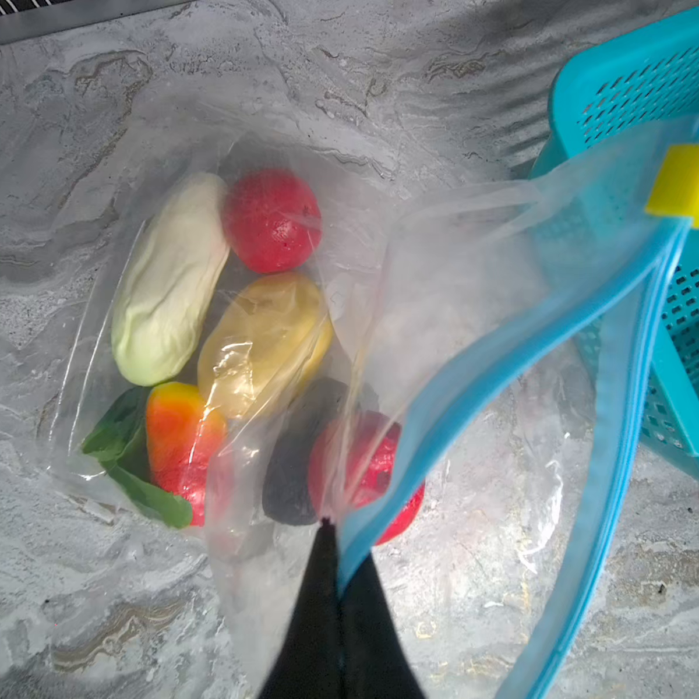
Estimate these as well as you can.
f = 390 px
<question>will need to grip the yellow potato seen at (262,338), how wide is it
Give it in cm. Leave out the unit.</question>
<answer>6.4</answer>
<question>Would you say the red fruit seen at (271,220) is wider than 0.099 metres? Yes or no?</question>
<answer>No</answer>
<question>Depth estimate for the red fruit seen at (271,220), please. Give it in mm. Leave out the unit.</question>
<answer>229</answer>
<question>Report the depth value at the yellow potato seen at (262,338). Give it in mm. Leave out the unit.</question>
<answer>230</answer>
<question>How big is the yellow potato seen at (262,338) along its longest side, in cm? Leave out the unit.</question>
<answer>9.4</answer>
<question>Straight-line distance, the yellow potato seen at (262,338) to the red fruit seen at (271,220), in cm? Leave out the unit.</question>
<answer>6.5</answer>
